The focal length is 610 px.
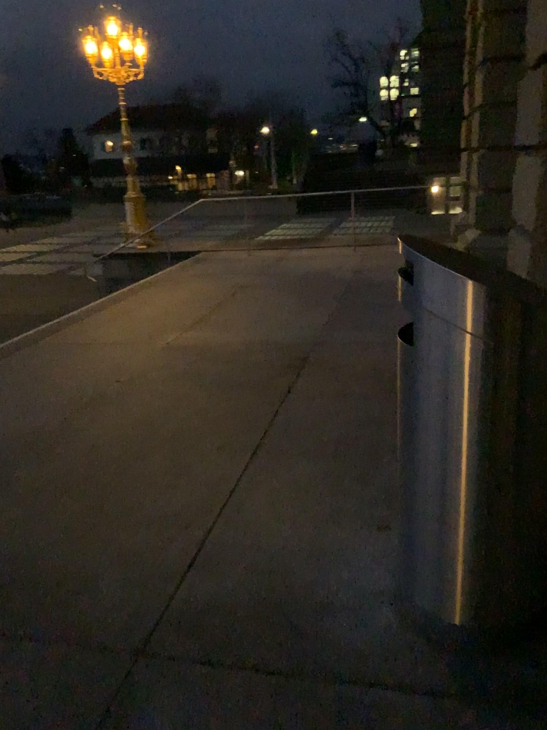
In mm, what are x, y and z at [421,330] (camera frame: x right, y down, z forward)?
(427, -75, 1735)

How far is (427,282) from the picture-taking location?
1.68 meters

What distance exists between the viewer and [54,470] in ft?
10.8

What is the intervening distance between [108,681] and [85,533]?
0.89m

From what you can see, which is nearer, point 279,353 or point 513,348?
point 513,348

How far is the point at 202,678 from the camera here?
6.19 ft

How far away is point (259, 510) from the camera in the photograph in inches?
109

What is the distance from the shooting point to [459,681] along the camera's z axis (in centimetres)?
182

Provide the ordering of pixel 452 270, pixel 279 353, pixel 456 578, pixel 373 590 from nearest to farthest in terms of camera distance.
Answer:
pixel 452 270 → pixel 456 578 → pixel 373 590 → pixel 279 353

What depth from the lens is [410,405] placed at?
1835mm

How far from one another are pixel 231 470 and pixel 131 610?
1058 mm

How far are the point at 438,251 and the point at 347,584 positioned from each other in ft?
4.19

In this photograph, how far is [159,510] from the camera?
2834 mm

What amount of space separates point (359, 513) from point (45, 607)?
133cm

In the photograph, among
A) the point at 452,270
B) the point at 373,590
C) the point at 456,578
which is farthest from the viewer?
the point at 373,590

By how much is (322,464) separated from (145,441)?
108 centimetres

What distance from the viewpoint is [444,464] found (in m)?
1.78

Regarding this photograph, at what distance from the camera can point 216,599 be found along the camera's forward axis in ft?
7.32

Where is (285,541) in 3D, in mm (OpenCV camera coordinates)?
(53, 772, 2537)

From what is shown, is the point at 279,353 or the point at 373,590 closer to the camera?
the point at 373,590

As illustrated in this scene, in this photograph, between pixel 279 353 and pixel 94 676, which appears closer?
pixel 94 676

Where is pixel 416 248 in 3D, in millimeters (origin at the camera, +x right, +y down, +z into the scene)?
(412, -312, 1742)

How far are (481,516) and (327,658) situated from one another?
0.67 meters
